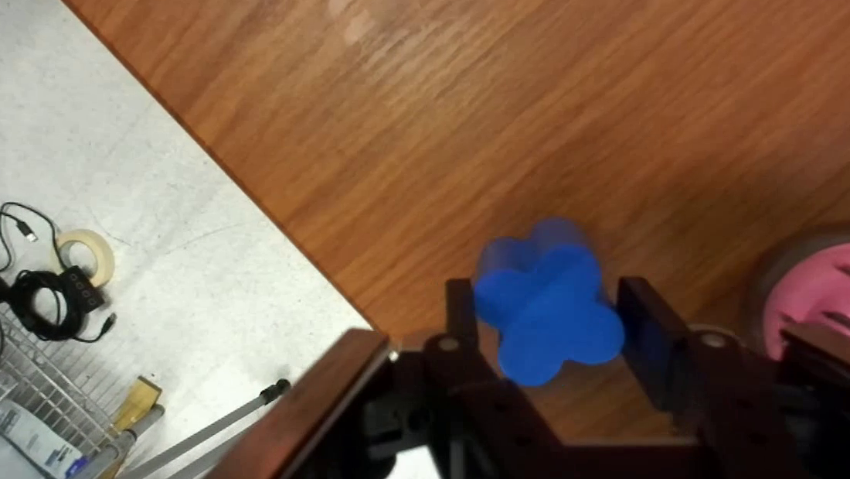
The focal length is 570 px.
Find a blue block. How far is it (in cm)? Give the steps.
Position in the image: (541, 299)
Edge pixels: (490, 324), (601, 280)
Size in pixels = √((601 − 490)² + (324 − 280)²) = 119 px
Physical size ≈ 3.2 cm
Depth = focal length × physical size ÷ size in pixels = 570 × 3.2 ÷ 119 = 15.3 cm
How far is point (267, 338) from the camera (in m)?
1.028
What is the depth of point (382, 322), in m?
0.205
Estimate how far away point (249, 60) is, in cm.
18.6
